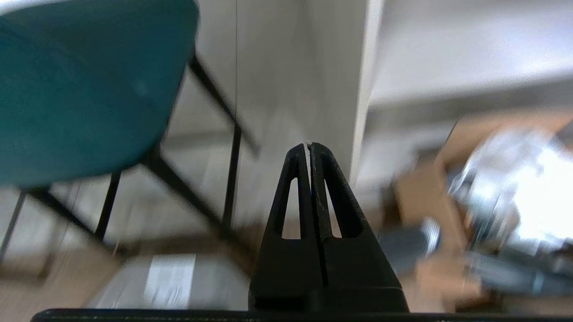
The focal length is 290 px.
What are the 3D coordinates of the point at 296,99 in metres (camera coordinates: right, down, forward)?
(0.034, -0.237, 1.105)

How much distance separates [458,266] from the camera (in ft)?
1.853

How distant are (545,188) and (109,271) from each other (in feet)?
3.639

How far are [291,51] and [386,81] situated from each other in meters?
0.828

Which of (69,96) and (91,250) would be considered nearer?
(69,96)

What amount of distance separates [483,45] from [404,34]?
0.138 metres

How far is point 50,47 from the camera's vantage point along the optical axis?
0.249m

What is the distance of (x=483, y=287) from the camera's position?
521mm

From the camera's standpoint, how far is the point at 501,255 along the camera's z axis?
50.4 centimetres

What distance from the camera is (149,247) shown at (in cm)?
89.4

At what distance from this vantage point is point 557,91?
0.726 meters

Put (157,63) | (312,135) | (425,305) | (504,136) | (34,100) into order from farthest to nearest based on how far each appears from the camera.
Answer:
(312,135), (425,305), (504,136), (157,63), (34,100)

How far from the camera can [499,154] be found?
0.562 meters

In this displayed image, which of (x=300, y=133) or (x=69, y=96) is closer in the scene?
(x=69, y=96)

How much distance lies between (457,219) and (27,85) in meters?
0.700

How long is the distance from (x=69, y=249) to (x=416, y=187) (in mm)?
1064

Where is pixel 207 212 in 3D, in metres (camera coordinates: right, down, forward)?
(-0.167, 0.107, 0.609)

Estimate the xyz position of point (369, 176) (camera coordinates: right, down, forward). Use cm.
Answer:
(22.2, 4.1, 78.7)

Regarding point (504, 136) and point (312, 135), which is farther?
point (312, 135)

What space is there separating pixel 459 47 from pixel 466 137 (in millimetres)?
195

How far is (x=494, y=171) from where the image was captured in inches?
23.14

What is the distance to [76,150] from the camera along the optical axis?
328 millimetres

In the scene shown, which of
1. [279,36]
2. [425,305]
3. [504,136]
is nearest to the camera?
[504,136]
